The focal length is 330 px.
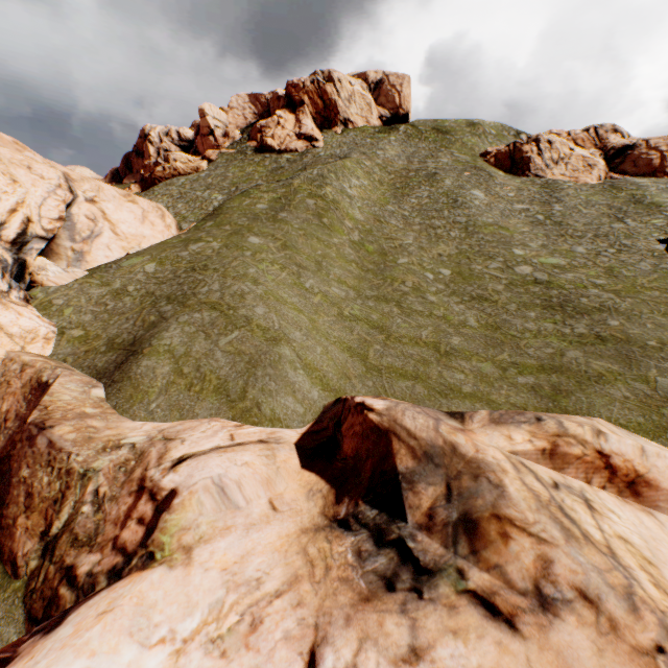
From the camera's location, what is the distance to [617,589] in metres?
6.08

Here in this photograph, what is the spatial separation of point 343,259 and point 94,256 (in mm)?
17542

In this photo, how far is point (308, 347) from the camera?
1591cm

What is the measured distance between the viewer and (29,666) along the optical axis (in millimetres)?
5391

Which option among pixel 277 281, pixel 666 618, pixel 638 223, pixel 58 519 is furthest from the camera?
pixel 638 223

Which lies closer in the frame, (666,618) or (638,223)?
(666,618)

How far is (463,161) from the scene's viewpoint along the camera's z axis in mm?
51000

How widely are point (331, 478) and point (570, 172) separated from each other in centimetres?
5337

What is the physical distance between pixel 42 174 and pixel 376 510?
25.9 m

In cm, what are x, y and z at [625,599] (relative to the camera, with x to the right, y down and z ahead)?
(517, 471, 592)

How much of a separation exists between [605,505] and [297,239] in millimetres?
22738

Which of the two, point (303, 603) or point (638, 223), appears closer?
point (303, 603)

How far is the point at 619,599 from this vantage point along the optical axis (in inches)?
234

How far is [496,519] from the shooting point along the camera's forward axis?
7.27 meters

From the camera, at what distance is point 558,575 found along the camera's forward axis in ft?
20.8

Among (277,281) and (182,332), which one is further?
(277,281)

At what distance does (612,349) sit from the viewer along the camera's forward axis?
1677 centimetres

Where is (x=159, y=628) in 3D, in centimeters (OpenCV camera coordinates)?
(-318, 536, 607)

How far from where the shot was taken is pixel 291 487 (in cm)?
997

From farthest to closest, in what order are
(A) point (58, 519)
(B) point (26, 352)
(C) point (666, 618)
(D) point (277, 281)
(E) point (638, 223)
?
(E) point (638, 223) → (D) point (277, 281) → (B) point (26, 352) → (A) point (58, 519) → (C) point (666, 618)

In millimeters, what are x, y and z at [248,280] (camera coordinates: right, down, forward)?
(-4855, -3068, 19062)

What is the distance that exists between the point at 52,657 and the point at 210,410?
7568mm

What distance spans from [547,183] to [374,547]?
5009cm
